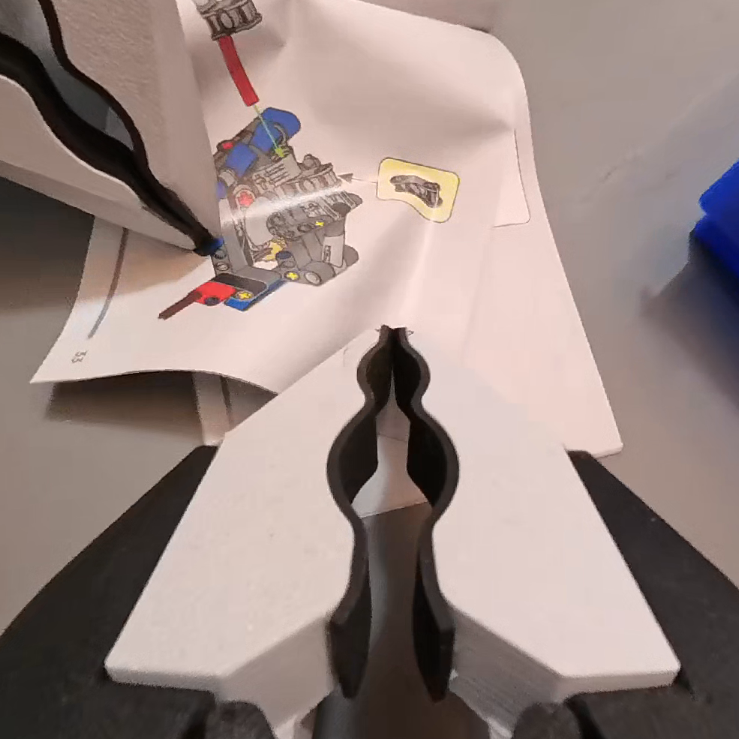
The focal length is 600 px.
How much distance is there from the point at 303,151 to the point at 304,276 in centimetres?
3.6

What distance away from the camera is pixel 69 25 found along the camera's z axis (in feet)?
0.346

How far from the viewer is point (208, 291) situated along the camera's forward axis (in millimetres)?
149

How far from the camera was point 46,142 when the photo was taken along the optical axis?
0.384ft

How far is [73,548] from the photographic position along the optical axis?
13.2 centimetres

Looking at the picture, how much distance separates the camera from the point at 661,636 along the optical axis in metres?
0.065

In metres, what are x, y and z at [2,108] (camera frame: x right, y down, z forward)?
(-0.064, -0.046, 0.111)

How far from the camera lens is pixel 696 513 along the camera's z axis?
15.7 centimetres

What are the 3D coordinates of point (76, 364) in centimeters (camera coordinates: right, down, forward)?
(-6.5, -0.1, 13.9)

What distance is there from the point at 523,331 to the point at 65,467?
11.6 cm

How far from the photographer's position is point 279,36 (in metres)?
0.161

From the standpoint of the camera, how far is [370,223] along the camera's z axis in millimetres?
160

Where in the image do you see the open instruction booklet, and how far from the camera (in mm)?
(374,106), 166 mm
